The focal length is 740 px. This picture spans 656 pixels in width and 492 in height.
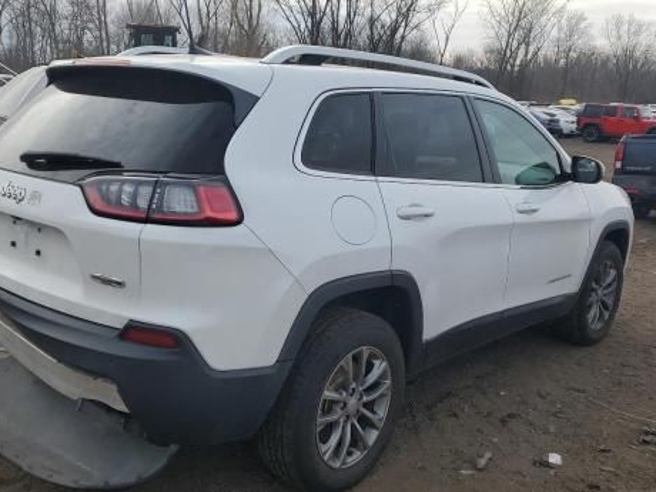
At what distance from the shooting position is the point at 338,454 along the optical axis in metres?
3.13

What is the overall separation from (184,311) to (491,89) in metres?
2.59

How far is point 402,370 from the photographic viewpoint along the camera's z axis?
3351 millimetres

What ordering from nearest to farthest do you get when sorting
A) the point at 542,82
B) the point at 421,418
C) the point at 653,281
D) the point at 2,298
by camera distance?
the point at 2,298, the point at 421,418, the point at 653,281, the point at 542,82

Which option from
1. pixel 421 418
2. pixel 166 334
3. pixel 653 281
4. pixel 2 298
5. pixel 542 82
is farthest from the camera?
pixel 542 82

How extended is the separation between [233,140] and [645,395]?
10.4 feet

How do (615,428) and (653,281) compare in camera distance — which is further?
(653,281)

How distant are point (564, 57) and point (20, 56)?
54269 mm

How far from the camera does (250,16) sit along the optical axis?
43396 millimetres

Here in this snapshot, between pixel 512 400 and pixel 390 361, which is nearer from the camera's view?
pixel 390 361

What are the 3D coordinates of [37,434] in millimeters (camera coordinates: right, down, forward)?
(-1125, 729, 2794)

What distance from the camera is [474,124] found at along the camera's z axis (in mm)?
3947

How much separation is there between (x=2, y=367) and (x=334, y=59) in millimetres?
2068

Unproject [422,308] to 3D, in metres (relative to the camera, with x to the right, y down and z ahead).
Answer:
(0.43, 0.29, 3.40)

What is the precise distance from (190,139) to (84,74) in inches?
31.3

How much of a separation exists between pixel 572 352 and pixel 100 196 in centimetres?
375

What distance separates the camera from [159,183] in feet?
8.11

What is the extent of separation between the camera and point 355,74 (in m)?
3.29

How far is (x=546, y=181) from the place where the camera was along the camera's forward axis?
4472 millimetres

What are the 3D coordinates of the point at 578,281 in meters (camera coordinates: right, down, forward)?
(1.63, 0.23, 4.90)

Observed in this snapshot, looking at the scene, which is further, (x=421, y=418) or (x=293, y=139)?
(x=421, y=418)

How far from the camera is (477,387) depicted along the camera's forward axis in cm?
444

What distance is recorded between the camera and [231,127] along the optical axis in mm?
2662
